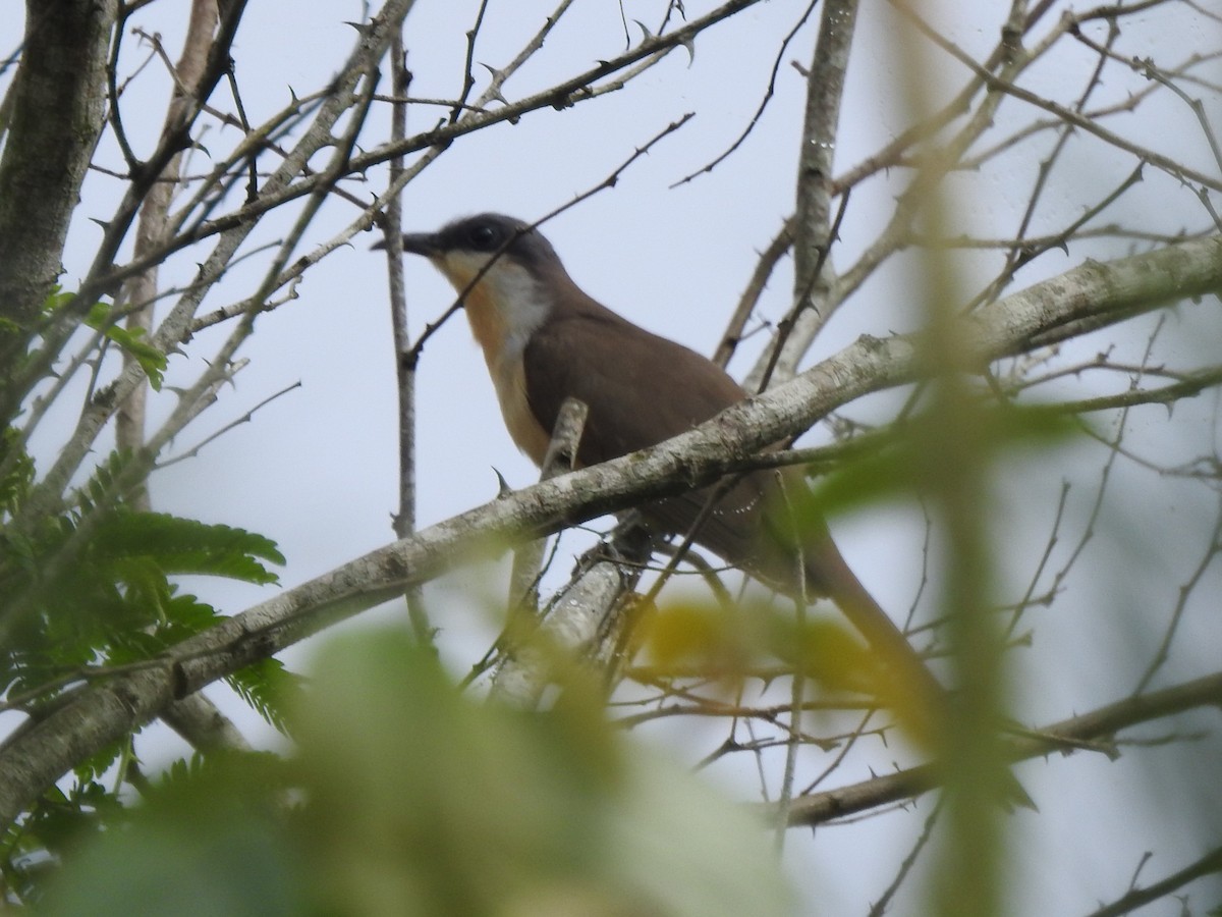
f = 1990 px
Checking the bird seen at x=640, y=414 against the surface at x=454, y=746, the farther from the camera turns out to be the bird seen at x=640, y=414.
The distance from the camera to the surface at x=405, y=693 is 11 inches.
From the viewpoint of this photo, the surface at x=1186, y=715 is 11 inches away.
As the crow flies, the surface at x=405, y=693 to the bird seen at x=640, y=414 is 14 inches.
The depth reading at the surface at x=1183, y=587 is 11 inches.
